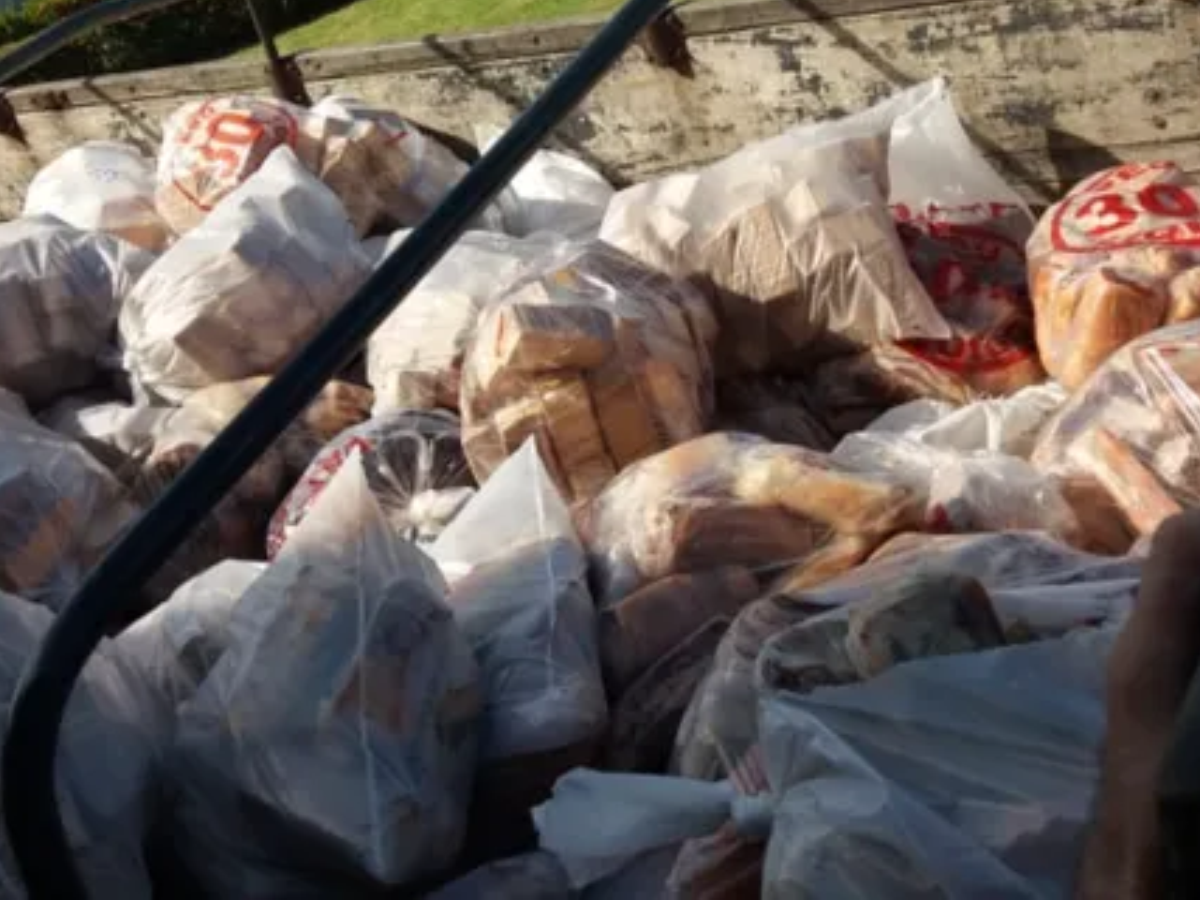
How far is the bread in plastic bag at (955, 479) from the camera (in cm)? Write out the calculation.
Opposite edges: (832, 458), (1065, 501)
True size: about 35.8 cm
Apparent size = sqrt((1065 - 832)^2 + (501 - 458)^2) = 237 px
Focal length: about 1720 px
Distance = focal length * true size / apparent size = 1720 * 35.8 / 237 = 259.8 cm
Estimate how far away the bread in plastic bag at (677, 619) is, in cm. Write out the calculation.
Opposite edges: (603, 674), (754, 573)
True size: about 27.1 cm
Apparent size = sqrt((754 - 603)^2 + (674 - 573)^2) = 182 px
Distance = focal length * true size / apparent size = 1720 * 27.1 / 182 = 256.1 cm
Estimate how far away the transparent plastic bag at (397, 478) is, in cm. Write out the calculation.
Opposite edges: (278, 505), (473, 485)
True size: about 37.0 cm
Apparent size = sqrt((473 - 278)^2 + (505 - 485)^2) = 196 px
Distance = focal length * true size / apparent size = 1720 * 37.0 / 196 = 324.7 cm
